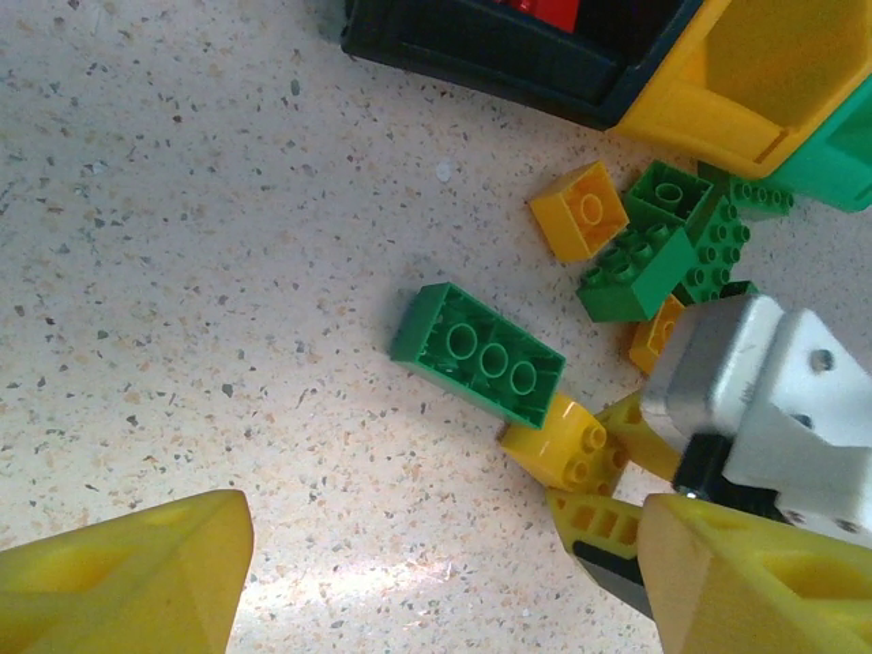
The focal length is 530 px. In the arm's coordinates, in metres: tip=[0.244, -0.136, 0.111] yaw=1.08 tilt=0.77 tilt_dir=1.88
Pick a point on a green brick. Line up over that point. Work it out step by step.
Green brick: at (455, 341)
Going straight down, the gripper lands at: (278, 440)
Error right in the picture ≈ 0.058 m
Error up in the picture ≈ 0.034 m
Picture right, in the arm's axes = (cos(yaw), sin(yaw)) = (cos(1.08), sin(1.08)) = (0.471, 0.882)
Picture up, in the arm's axes = (-sin(yaw), cos(yaw)) = (-0.882, 0.471)
Move = error right * picture right + error up * picture up = 0.058 * (0.471, 0.882) + 0.034 * (-0.882, 0.471) = (-0.003, 0.067) m
New position = tip + move = (0.244, -0.136) + (-0.003, 0.067) = (0.241, -0.069) m
Length of the move = sqrt((-0.003)^2 + 0.067^2) = 0.067 m
Lined up already (within 0.02 m)? 0.067 >= 0.02, so no
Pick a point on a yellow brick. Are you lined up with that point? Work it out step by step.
Yellow brick: at (579, 211)
Going straight down, the gripper lands at: (278, 440)
Error right in the picture ≈ 0.119 m
Error up in the picture ≈ 0.090 m
Picture right, in the arm's axes = (cos(yaw), sin(yaw)) = (cos(1.08), sin(1.08)) = (0.471, 0.882)
Picture up, in the arm's axes = (-sin(yaw), cos(yaw)) = (-0.882, 0.471)
Move = error right * picture right + error up * picture up = 0.119 * (0.471, 0.882) + 0.090 * (-0.882, 0.471) = (-0.023, 0.147) m
New position = tip + move = (0.244, -0.136) + (-0.023, 0.147) = (0.221, 0.011) m
Length of the move = sqrt((-0.023)^2 + 0.147^2) = 0.149 m
Lined up (within 0.02 m)? 0.149 >= 0.02, so no
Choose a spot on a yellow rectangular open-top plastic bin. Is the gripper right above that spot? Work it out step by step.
Yellow rectangular open-top plastic bin: at (758, 71)
Going straight down, the gripper lands at: (278, 440)
Error right in the picture ≈ 0.239 m
Error up in the picture ≈ 0.180 m
Picture right, in the arm's axes = (cos(yaw), sin(yaw)) = (cos(1.08), sin(1.08)) = (0.471, 0.882)
Picture up, in the arm's axes = (-sin(yaw), cos(yaw)) = (-0.882, 0.471)
Move = error right * picture right + error up * picture up = 0.239 * (0.471, 0.882) + 0.180 * (-0.882, 0.471) = (-0.046, 0.296) m
New position = tip + move = (0.244, -0.136) + (-0.046, 0.296) = (0.198, 0.160) m
Length of the move = sqrt((-0.046)^2 + 0.296^2) = 0.300 m
Lined up (within 0.02 m)? 0.300 >= 0.02, so no
